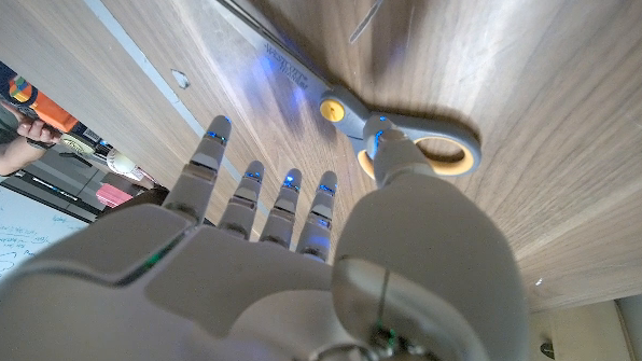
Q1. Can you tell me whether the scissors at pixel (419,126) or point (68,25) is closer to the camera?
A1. The scissors at pixel (419,126)

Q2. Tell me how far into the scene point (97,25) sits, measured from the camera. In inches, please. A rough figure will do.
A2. 7 in

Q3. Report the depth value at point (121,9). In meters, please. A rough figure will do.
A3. 0.17 m

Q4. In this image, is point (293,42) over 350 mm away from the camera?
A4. Nope

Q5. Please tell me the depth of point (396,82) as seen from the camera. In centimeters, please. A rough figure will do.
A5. 15 cm

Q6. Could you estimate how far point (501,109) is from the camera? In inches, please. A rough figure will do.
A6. 6 in

